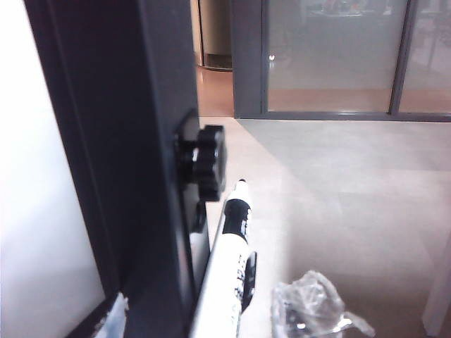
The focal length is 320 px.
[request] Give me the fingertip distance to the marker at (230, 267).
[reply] Around 20 millimetres.
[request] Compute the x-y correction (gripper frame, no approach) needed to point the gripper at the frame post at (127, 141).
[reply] Left: 16 millimetres, up: 47 millimetres.
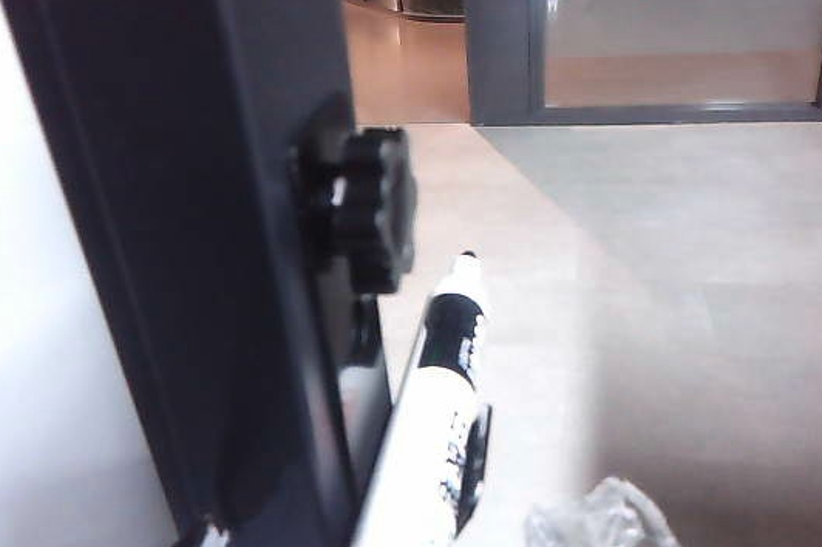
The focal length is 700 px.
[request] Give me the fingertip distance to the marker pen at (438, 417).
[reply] Around 26 millimetres.
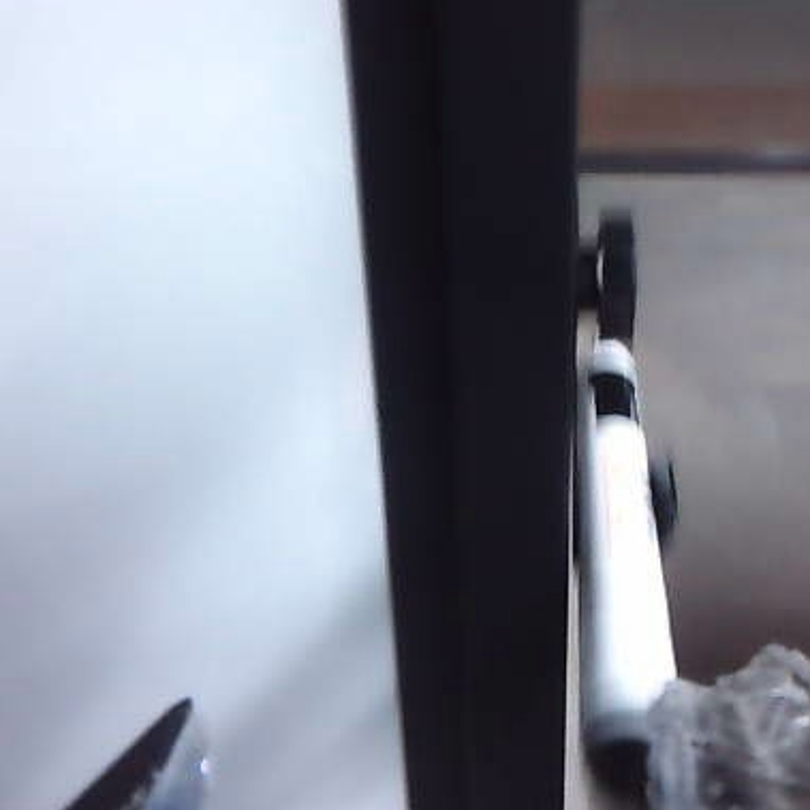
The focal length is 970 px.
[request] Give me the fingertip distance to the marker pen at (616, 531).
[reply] Around 89 millimetres.
